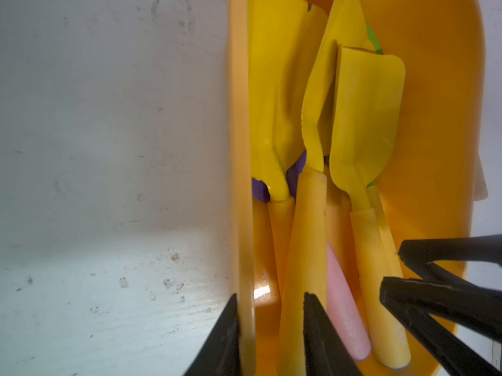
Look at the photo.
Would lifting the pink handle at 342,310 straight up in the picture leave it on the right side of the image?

yes

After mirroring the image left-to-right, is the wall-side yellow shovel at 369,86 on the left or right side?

left

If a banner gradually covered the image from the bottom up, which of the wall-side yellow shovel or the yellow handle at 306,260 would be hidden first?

the yellow handle

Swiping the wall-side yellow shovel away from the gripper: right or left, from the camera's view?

right

